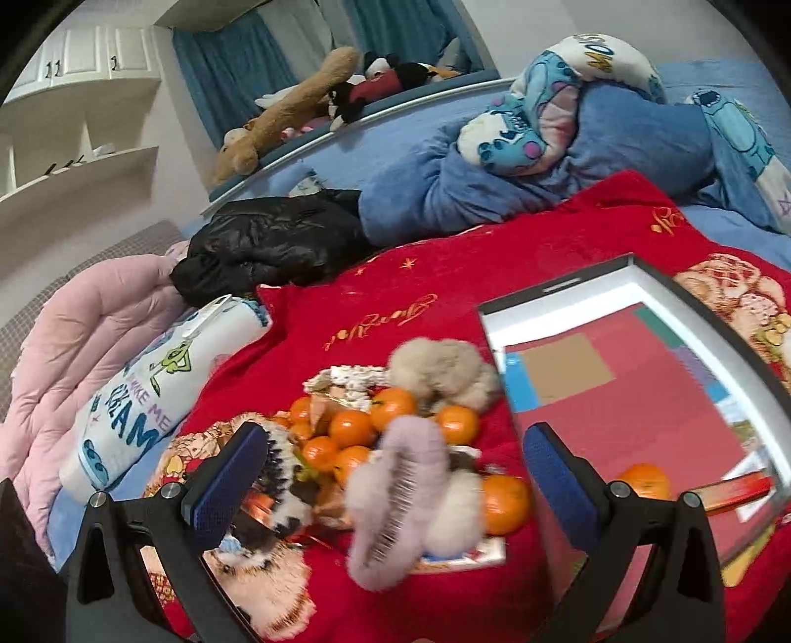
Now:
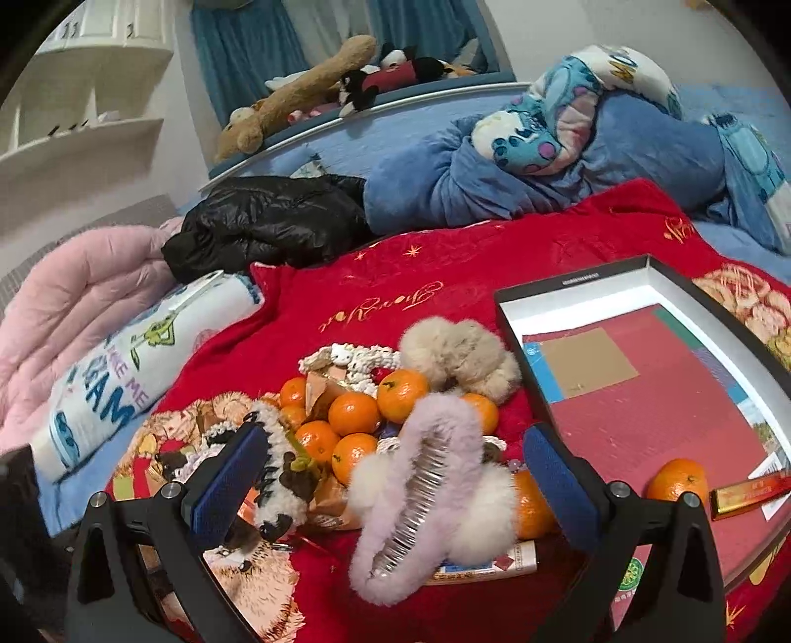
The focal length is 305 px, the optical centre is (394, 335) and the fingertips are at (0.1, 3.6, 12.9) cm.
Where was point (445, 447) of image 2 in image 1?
[415, 459]
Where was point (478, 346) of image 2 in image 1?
[458, 363]
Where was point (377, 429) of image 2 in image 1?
[373, 441]
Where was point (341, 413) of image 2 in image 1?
[340, 429]
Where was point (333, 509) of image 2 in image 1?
[334, 511]
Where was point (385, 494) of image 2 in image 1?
[373, 497]
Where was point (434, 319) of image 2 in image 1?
[417, 339]
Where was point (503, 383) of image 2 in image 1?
[481, 395]
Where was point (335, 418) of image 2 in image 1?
[335, 433]
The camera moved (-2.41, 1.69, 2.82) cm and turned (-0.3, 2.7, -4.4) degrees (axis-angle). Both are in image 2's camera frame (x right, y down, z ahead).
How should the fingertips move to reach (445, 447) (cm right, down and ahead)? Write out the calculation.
Same point in image 1: (415, 459)
Lens distortion: small
Corrected for the turn = (415, 459) rotated by (0.3, -2.7, 4.4) degrees = (391, 458)
Shift in x = 391 − 445 = -54 px
Pixels from centre = 391 − 394 = -3 px
Depth = (focal length × move right − pixels from centre × move ahead) ÷ shift = (305 × (-2.41) − (-3) × 2.82) ÷ (-54) = (-735.05 − (-8.46)) ÷ (-54) = -726.59 ÷ (-54) = 13.5 cm
Right of the camera ≈ 2.4 cm
Down from the camera ≈ 5.2 cm
Offset = (right, down, depth) − fingertips = (2.4, 5.2, 13.5) − (0.1, 3.6, 12.9) = (2.3, 1.6, 0.6) cm
Is that point where the fingertips would close? maybe
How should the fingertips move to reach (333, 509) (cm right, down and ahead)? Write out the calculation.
Same point in image 1: (334, 511)
Lens distortion: too large to triangulate
Depth ≈ 16.1 cm
Right of the camera ≈ -3.7 cm
Down from the camera ≈ 10.6 cm
Offset = (right, down, depth) − fingertips = (-3.7, 10.6, 16.1) − (0.1, 3.6, 12.9) = (-3.8, 7.0, 3.2) cm
Is that point where the fingertips would close? no
